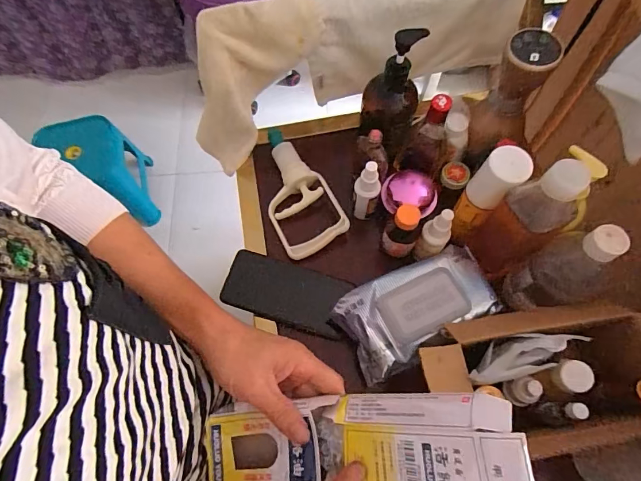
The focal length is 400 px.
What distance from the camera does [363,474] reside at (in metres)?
0.280

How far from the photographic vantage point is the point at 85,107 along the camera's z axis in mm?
1730

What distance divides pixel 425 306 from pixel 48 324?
0.370m

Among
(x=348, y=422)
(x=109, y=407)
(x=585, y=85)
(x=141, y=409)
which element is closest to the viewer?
(x=109, y=407)

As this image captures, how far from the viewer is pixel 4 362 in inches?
6.70

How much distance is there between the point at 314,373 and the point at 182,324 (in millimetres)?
116

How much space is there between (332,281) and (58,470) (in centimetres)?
39.6

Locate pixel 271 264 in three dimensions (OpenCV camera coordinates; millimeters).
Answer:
(-68, 33, 541)

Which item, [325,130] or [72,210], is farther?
[325,130]

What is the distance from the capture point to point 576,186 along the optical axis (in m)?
0.352

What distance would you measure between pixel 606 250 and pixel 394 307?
0.689ft

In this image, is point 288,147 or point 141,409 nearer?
point 141,409

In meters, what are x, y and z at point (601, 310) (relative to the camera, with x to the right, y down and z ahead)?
(0.287, 0.072, 0.416)

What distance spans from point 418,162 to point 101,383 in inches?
19.54

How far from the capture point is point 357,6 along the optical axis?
0.503 m

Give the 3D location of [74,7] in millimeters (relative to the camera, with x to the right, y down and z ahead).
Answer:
(-956, -903, 1517)

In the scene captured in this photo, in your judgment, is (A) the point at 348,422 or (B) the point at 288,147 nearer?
(A) the point at 348,422

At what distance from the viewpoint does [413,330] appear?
1.483 feet

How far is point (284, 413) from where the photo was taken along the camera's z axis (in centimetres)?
30.9

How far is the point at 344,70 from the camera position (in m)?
0.589

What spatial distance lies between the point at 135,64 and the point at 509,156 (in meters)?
1.770

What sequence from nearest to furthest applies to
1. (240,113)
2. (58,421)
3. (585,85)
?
1. (58,421)
2. (240,113)
3. (585,85)

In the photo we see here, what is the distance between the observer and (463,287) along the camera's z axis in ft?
1.544
